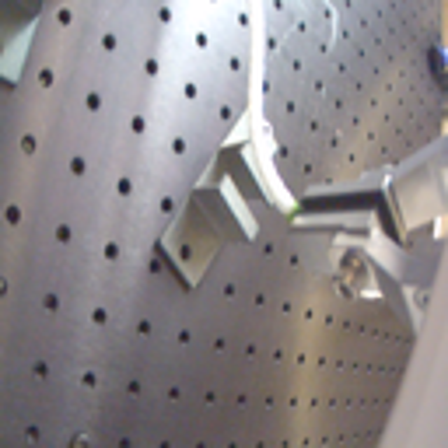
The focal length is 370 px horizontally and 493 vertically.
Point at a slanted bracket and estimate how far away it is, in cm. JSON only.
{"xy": [218, 211], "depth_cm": 18.8}
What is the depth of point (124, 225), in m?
0.175
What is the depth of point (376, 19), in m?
0.305
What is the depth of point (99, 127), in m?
0.166
